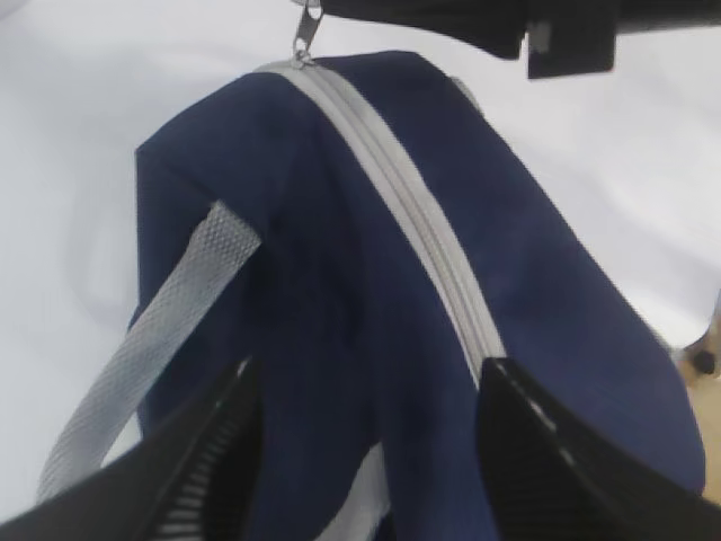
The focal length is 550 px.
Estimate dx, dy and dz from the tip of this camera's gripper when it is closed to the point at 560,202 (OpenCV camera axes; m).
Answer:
(0.161, -0.072, 0.335)

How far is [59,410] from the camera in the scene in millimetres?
320

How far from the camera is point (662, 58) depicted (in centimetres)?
55.1

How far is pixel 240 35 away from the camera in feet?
1.484

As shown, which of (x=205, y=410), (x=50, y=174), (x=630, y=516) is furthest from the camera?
(x=50, y=174)

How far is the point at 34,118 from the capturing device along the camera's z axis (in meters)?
0.389

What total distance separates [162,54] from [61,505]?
1.387 feet

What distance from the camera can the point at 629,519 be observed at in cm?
6.5

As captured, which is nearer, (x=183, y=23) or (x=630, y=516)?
(x=630, y=516)

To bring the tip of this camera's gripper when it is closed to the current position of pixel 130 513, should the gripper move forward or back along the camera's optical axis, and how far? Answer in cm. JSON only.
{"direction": "back", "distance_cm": 5.5}

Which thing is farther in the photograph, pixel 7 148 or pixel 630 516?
pixel 7 148

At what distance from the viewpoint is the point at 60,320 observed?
0.340m

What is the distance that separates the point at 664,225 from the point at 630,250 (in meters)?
0.046

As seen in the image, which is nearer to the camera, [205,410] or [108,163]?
[205,410]

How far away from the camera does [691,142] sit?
51.4 cm

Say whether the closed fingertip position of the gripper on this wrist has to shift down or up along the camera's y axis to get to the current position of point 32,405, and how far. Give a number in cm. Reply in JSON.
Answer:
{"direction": "down", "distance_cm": 5.5}

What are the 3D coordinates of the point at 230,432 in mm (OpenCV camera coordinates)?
(-22, 31, 95)

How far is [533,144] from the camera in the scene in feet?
1.553

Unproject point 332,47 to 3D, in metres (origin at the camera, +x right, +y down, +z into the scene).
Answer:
(-0.023, -0.172, 0.468)

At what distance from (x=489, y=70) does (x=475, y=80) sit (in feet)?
0.061

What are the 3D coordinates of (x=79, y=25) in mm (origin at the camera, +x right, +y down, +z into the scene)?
(-214, -173, 426)

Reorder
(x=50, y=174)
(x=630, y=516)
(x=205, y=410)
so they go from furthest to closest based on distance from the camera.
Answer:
(x=50, y=174)
(x=205, y=410)
(x=630, y=516)

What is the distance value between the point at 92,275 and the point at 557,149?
1.228ft

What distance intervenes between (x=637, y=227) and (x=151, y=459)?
1.528ft

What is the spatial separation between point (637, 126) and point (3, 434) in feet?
1.755

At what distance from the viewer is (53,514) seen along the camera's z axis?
0.065 m

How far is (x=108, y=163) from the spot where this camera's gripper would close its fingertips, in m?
0.333
